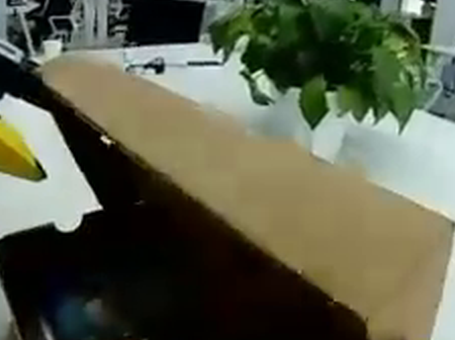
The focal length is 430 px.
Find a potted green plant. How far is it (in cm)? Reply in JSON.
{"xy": [324, 59], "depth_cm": 63.5}
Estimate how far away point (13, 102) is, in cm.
92.1
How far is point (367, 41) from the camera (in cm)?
64.0
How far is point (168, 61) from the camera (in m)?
1.447
